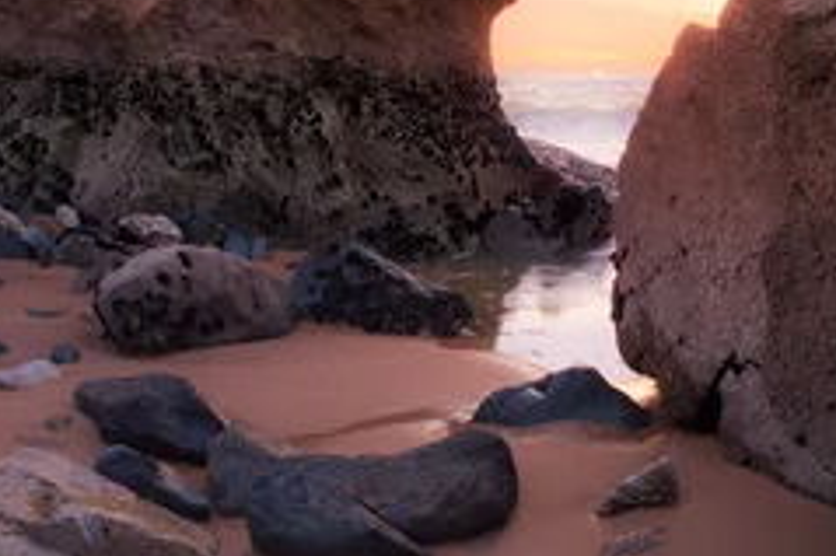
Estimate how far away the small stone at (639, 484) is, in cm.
353.7
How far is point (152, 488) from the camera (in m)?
3.63
